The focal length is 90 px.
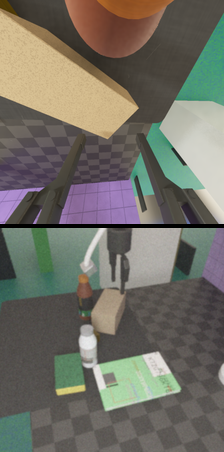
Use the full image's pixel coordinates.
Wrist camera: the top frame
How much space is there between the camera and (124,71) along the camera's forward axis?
15.0 centimetres

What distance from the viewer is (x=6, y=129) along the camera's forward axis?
0.197 metres

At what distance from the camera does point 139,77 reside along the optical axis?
0.157 meters

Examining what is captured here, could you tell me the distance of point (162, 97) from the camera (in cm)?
18.5

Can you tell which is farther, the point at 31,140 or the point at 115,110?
the point at 31,140

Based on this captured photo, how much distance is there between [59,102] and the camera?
0.318ft

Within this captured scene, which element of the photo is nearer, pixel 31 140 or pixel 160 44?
pixel 160 44

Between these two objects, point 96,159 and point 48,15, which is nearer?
point 48,15

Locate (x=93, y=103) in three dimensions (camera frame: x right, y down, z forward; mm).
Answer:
(-22, -10, 102)

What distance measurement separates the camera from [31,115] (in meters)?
0.182

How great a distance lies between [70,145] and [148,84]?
0.259 meters

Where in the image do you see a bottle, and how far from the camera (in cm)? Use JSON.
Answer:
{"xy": [114, 28], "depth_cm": 2.9}

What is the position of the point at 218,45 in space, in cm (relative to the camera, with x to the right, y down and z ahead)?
(91.2, -57.2, 73.0)

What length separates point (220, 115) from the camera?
0.779 metres

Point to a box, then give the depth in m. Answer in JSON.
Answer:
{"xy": [58, 79], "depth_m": 0.084}

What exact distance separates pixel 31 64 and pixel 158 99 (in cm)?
20.7

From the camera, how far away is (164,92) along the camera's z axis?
0.588 feet

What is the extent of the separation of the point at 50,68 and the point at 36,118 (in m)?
0.164

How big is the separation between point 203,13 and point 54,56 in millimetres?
202
